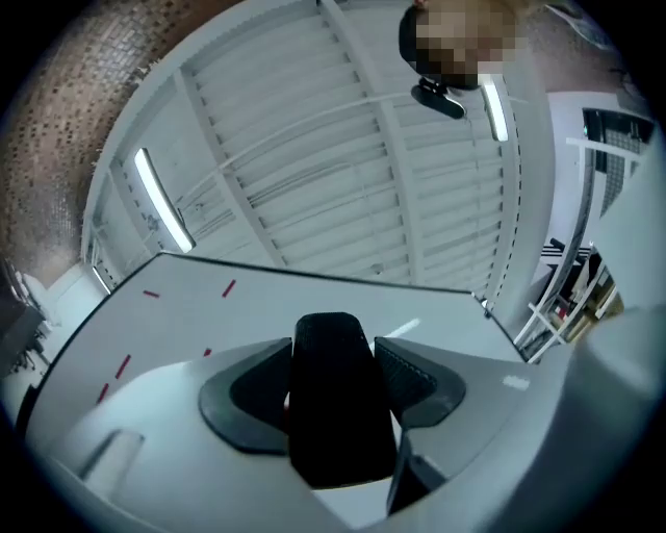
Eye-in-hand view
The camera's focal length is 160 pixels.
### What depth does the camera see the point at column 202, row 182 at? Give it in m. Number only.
1.11

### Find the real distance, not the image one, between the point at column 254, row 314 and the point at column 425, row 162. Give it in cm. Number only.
185

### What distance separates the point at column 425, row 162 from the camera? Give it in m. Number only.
1.28

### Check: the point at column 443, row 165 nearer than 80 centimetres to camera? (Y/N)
N.

